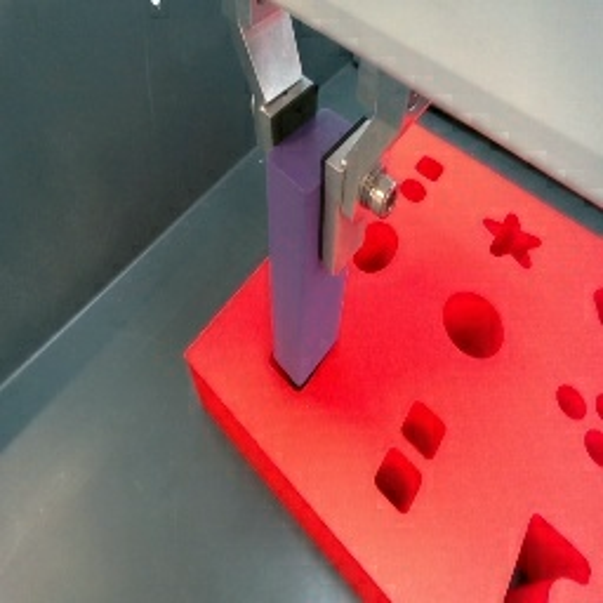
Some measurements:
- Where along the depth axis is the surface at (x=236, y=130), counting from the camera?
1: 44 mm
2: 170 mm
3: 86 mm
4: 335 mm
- 4
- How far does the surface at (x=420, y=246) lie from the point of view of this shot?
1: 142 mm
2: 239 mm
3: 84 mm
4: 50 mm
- 2
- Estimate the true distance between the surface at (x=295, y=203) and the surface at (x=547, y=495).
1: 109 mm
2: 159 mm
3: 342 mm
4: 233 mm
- 2
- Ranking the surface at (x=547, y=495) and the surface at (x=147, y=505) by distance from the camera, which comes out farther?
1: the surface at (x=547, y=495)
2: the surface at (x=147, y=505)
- 2
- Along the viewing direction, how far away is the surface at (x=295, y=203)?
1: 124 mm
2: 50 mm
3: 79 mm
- 1
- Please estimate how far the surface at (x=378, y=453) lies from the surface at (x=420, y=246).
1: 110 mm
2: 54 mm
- 1
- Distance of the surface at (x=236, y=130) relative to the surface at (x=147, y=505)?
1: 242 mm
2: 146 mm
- 1
